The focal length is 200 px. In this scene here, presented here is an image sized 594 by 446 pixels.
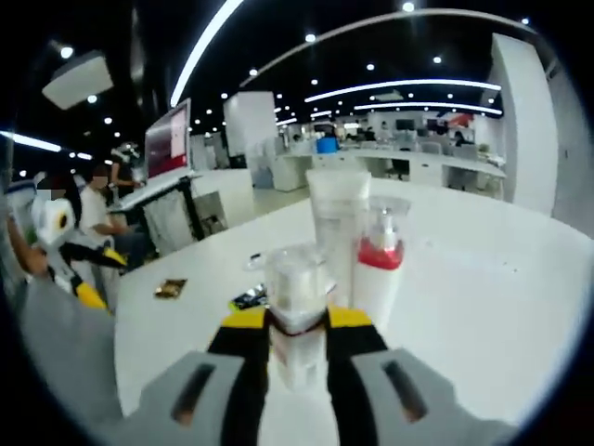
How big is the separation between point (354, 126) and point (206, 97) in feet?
14.15

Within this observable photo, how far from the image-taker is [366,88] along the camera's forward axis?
14.593ft

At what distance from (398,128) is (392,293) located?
5.92m

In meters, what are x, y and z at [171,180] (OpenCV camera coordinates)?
(-0.346, -0.113, 0.444)

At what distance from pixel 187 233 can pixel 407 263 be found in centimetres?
187.5

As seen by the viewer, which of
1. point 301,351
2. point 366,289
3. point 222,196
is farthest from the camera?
point 222,196

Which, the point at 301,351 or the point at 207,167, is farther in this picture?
the point at 207,167

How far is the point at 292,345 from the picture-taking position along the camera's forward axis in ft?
0.30

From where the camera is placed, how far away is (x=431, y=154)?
236.2 cm

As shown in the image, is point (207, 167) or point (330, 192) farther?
point (207, 167)

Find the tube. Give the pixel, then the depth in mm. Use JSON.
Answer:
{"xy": [336, 237], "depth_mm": 171}

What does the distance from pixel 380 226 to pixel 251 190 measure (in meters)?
2.11

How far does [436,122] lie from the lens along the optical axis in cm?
328.0

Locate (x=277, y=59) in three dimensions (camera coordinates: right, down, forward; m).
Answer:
(-0.370, -3.058, 2.712)

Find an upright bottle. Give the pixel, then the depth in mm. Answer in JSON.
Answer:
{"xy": [295, 310], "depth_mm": 87}

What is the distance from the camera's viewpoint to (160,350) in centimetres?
17.6

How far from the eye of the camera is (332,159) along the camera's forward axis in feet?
9.01

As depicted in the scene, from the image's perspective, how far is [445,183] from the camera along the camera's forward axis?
1.85 meters

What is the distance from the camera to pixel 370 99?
4.75 meters
